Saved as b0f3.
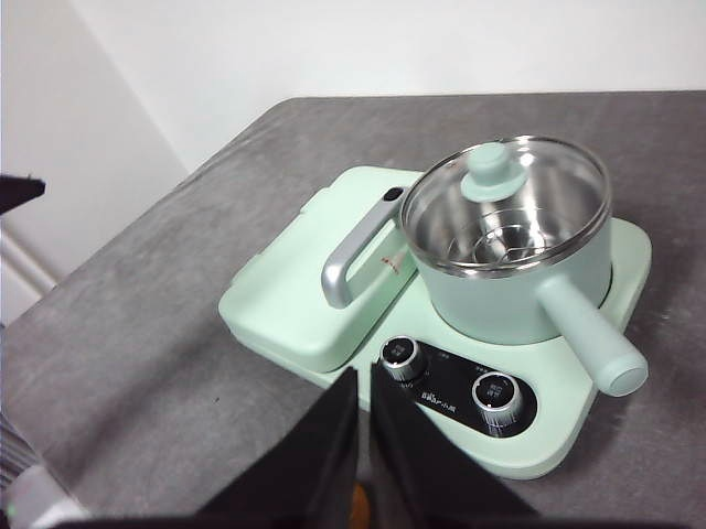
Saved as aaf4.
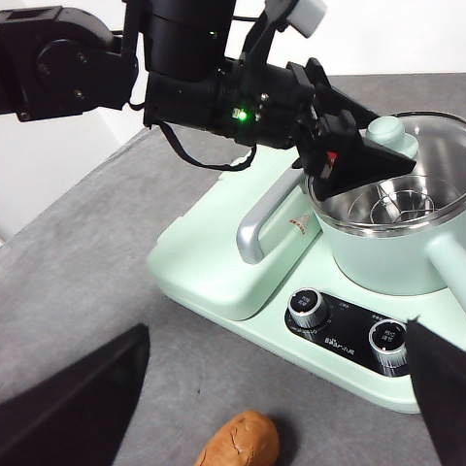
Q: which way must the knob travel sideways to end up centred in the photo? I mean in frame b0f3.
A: Left
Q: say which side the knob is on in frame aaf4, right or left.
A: Right
